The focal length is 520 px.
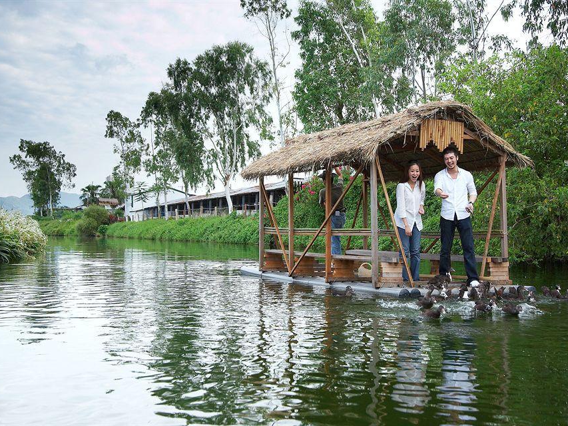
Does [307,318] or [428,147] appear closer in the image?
[307,318]

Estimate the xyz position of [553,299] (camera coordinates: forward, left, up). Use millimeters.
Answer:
(8947, -4597, -1481)

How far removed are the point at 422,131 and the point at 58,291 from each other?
26.5ft

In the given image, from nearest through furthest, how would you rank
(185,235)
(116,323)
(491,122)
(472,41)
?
(116,323) → (491,122) → (472,41) → (185,235)

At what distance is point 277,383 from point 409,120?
619 centimetres

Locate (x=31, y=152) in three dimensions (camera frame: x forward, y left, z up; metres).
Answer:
(77.36, 37.28, 8.90)

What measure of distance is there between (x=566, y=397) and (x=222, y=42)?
1552 inches

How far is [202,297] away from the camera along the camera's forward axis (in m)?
10.1

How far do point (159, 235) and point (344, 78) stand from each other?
26165 millimetres

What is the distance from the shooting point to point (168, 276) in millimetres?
14494

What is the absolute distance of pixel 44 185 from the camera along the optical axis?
3135 inches

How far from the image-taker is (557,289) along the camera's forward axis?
29.6ft

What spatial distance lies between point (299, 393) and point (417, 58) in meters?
28.7

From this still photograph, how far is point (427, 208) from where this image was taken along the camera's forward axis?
862 inches

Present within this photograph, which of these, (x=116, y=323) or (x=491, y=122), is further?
(x=491, y=122)

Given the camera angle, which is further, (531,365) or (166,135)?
(166,135)

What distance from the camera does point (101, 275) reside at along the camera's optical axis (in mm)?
14904

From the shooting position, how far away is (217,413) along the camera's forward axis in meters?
3.92

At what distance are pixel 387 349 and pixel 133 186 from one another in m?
66.6

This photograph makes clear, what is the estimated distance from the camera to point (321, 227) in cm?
1119

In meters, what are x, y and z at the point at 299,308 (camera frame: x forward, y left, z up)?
(8.55, -0.26, -1.56)

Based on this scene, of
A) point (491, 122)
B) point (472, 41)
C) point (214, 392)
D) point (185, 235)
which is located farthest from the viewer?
point (185, 235)

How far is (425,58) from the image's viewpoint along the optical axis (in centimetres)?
3033
